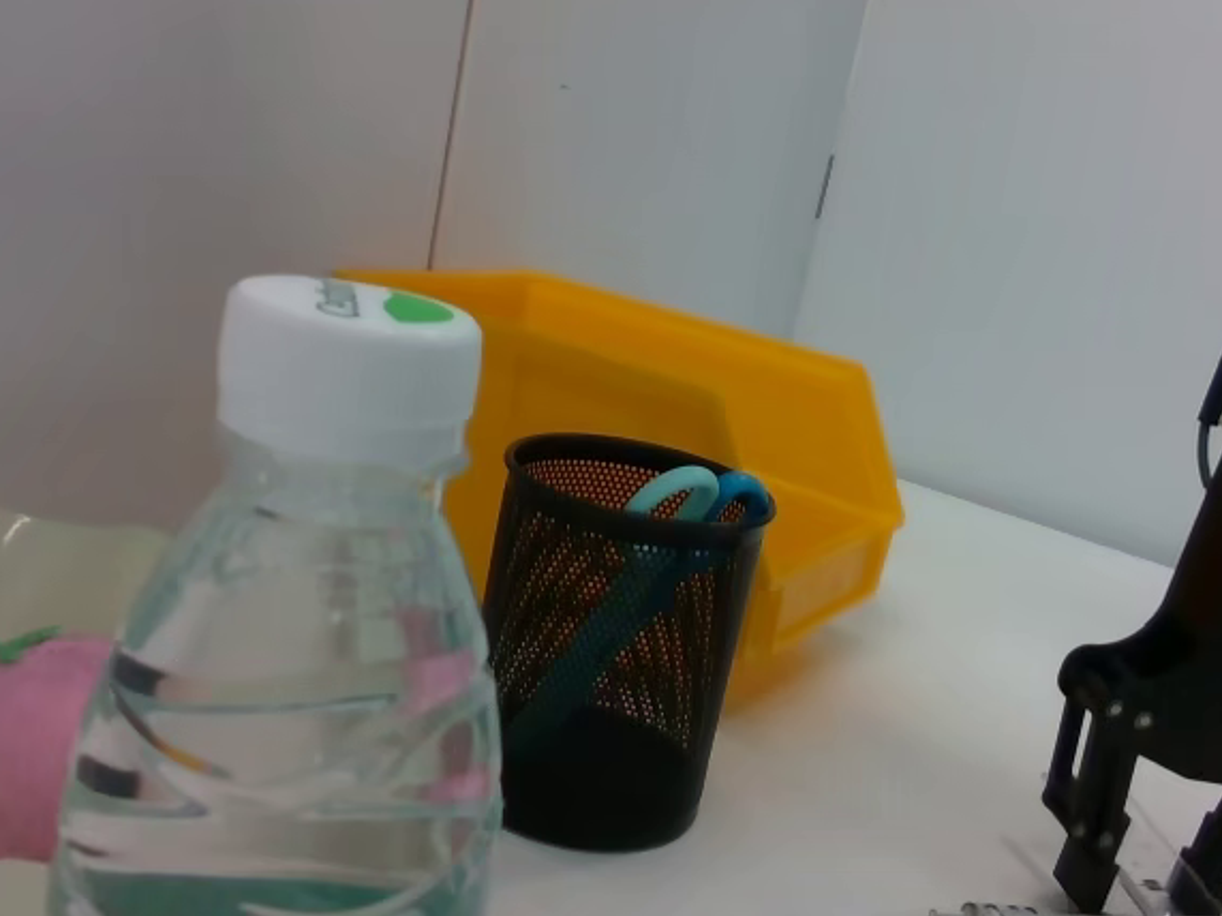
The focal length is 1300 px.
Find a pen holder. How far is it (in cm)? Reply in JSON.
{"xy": [611, 608], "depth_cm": 36.4}
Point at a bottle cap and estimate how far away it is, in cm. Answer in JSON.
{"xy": [341, 373], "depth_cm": 15.2}
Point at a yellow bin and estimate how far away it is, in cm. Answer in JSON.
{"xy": [583, 358], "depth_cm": 47.7}
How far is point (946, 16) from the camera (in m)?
0.849
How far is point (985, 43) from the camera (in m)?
0.839
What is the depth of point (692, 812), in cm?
40.3
